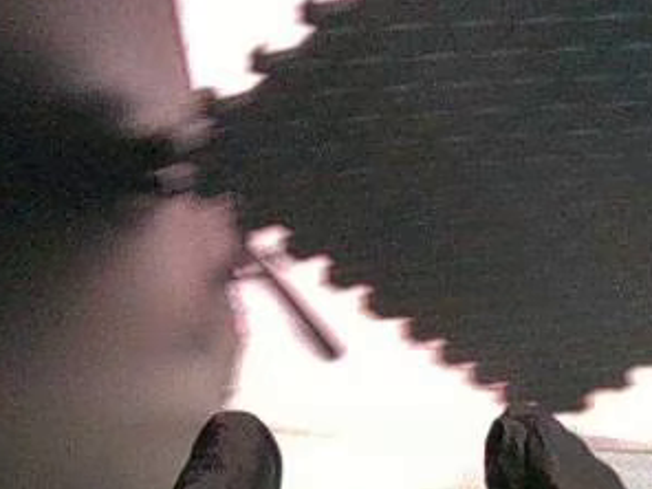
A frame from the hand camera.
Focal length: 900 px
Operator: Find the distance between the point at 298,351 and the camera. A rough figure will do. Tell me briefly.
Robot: Around 971 millimeters.
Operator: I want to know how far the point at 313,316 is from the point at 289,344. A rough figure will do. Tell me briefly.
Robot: roughly 41 millimeters
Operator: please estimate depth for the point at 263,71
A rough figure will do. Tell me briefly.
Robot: About 608 millimeters.
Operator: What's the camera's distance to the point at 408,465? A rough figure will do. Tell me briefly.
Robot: That's 870 millimeters.
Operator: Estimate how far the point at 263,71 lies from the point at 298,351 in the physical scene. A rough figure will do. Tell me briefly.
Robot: Roughly 432 millimeters.
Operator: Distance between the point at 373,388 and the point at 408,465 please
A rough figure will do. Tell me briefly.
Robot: Around 99 millimeters.
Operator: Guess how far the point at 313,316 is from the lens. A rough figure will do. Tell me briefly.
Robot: It's roughly 976 millimeters from the lens.
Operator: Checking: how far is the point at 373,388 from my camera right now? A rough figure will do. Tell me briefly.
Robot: Approximately 936 millimeters.
